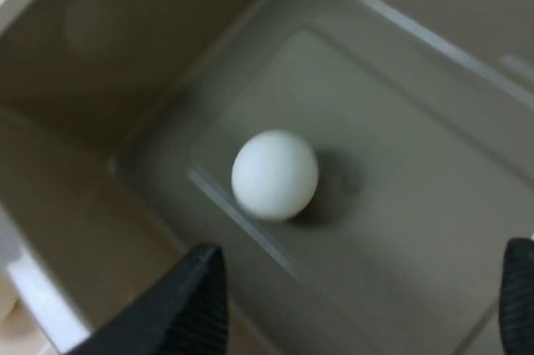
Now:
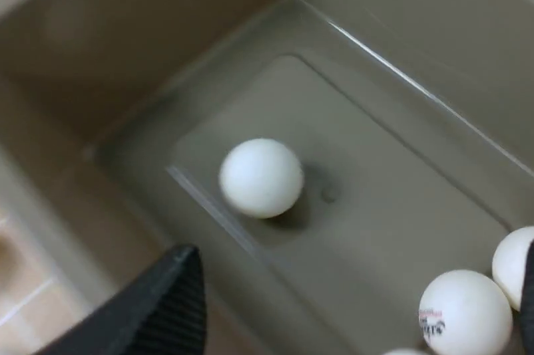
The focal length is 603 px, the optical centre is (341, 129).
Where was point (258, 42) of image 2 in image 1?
[269, 21]
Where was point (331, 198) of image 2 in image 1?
[354, 188]
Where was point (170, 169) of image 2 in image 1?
[190, 173]
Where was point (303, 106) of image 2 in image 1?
[320, 86]
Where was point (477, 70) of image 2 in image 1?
[507, 22]
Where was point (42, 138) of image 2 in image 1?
[49, 161]
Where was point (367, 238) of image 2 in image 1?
[397, 230]
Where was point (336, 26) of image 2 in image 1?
out of view
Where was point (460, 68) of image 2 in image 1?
[489, 22]
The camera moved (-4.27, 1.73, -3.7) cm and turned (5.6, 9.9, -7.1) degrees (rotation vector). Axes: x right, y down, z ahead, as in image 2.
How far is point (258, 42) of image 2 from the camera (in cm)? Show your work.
Match in image 1: (269, 21)
Lens distortion: small
Without the rotation = (269, 21) rotated by (-5.6, -9.9, 7.1) degrees = (173, 64)
Shift in x = 173 − 258 = -85 px
Pixels from centre = 173 − 341 = -168 px
Depth = (focal length × move right − pixels from centre × move ahead) / shift = (603 × (-4.27) − (-168) × (-3.7)) / (-85) = (-2574.81 − 621.6) / (-85) = -3196.41 / (-85) = 37.6 cm
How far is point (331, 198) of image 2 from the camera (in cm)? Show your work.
Match in image 1: (354, 188)
Lens distortion: small
Without the rotation = (354, 188) rotated by (-5.6, -9.9, 7.1) degrees = (237, 244)
Shift in x = 237 − 331 = -94 px
Pixels from centre = 237 − 341 = -104 px
Depth = (focal length × move right − pixels from centre × move ahead) / shift = (603 × (-4.27) − (-104) × (-3.7)) / (-94) = (-2574.81 − 384.8) / (-94) = -2959.61 / (-94) = 31.5 cm
